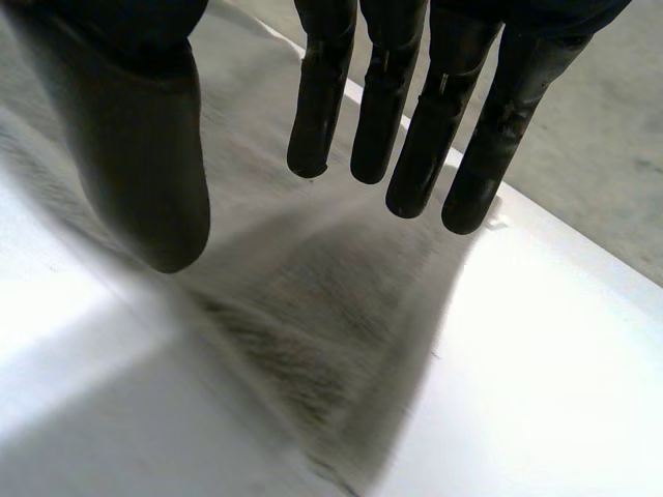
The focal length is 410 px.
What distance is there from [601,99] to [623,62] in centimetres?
4.3

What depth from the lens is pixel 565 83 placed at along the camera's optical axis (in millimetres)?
504

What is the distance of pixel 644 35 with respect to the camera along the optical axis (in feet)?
1.498

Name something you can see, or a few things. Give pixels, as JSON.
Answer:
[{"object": "towel", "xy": [312, 342]}]

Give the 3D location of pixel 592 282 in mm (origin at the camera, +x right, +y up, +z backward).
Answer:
(274, -38, -420)

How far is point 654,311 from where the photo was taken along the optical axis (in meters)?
0.434

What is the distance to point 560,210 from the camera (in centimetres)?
54.7

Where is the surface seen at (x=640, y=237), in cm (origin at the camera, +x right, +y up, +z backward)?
(39.6, 0.9, -51.2)

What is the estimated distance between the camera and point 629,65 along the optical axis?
470 mm

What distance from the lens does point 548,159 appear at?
53.7 cm

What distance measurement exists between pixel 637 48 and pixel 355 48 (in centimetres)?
35.6

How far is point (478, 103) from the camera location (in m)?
0.558

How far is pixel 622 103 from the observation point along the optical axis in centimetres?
48.2

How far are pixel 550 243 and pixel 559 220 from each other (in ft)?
0.317

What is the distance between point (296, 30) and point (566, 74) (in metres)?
0.402
